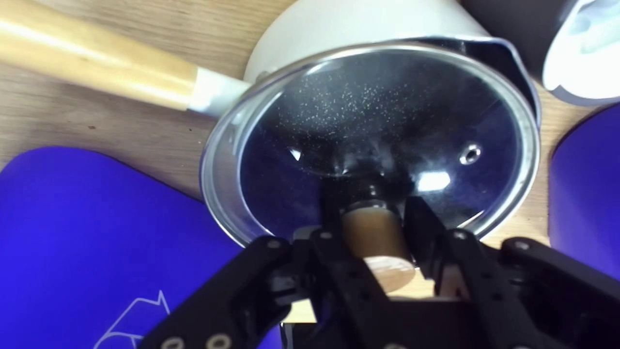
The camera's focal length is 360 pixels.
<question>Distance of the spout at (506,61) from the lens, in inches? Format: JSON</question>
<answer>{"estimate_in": 5.9}</answer>
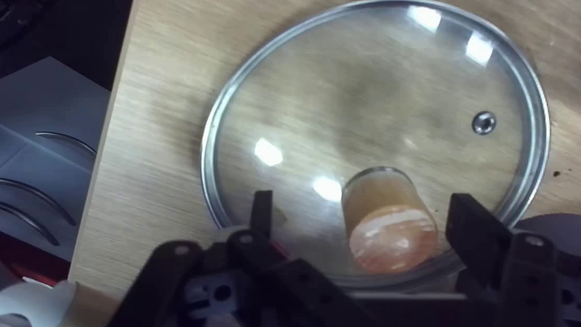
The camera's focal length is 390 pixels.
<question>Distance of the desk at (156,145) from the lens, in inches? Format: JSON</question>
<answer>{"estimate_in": 8.2}</answer>
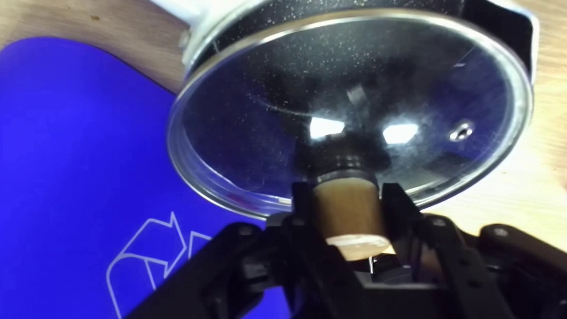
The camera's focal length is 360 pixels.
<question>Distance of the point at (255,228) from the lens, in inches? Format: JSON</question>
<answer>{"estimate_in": 4.7}</answer>
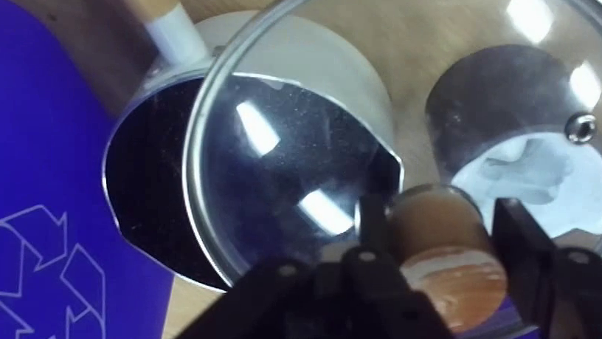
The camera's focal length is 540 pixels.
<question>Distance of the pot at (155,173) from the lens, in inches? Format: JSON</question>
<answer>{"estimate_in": 14.3}</answer>
